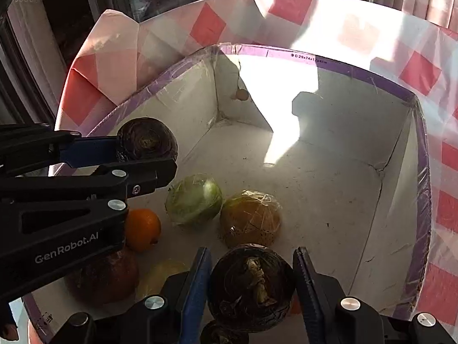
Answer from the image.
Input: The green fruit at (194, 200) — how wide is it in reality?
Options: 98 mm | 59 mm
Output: 59 mm
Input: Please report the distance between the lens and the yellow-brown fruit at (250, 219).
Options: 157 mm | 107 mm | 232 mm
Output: 232 mm
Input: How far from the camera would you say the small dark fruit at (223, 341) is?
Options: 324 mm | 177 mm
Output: 177 mm
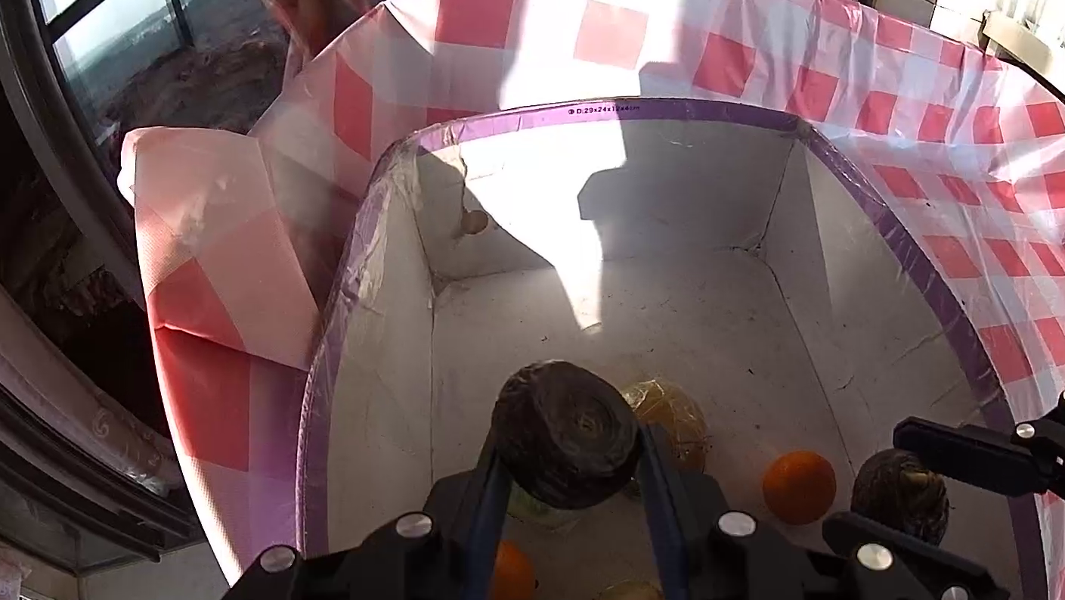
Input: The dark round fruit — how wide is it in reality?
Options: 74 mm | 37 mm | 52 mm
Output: 37 mm
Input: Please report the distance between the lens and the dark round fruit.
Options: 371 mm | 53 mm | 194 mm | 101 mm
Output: 101 mm
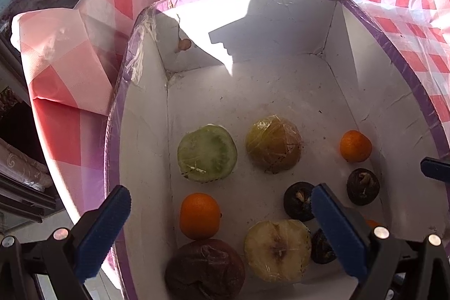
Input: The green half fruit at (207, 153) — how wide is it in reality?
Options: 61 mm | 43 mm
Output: 61 mm
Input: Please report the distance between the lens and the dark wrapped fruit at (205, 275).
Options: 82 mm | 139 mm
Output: 139 mm
